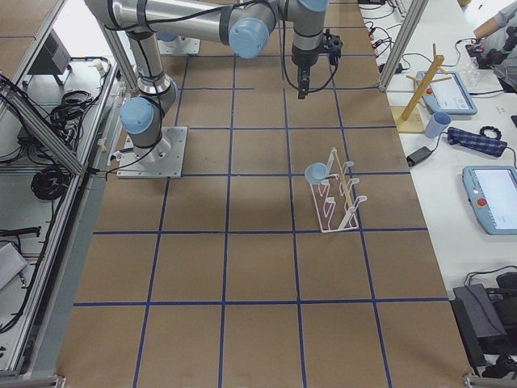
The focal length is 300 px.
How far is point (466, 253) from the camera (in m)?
1.093
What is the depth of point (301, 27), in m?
0.712
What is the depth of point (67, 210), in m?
1.853
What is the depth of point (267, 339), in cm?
89.2
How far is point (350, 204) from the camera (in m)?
0.911
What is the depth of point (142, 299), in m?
0.951
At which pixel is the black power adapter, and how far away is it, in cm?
(422, 153), 129.5 cm
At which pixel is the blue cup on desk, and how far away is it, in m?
(439, 121), 1.295 m
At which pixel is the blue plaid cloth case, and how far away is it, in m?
(479, 143), 1.303 m
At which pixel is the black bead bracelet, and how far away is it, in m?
(483, 128), 1.379 m
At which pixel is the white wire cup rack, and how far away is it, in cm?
(336, 206), 111.1 cm
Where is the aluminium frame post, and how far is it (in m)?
(405, 39), 1.182 m
